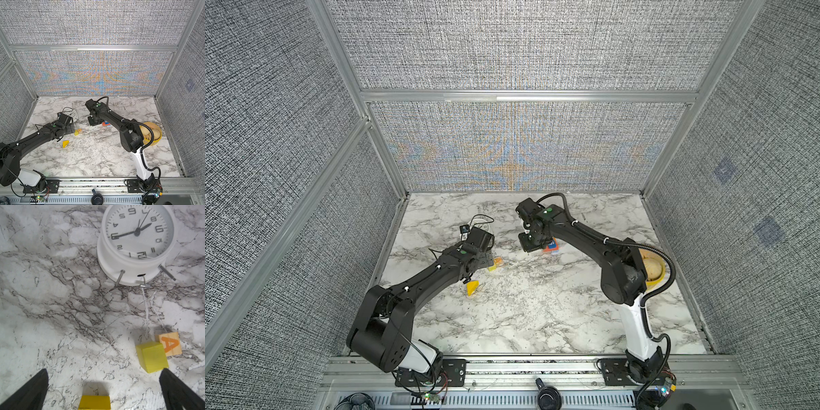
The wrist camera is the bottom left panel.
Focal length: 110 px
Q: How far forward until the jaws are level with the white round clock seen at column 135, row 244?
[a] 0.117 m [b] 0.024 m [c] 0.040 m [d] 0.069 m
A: a
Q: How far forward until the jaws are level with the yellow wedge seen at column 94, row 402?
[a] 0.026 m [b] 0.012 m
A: a
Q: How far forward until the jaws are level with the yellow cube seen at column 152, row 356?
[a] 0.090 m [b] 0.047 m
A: b
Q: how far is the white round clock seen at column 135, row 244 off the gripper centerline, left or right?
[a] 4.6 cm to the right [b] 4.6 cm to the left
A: a
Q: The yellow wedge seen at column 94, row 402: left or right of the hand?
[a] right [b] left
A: b
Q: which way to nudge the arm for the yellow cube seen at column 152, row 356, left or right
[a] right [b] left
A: a
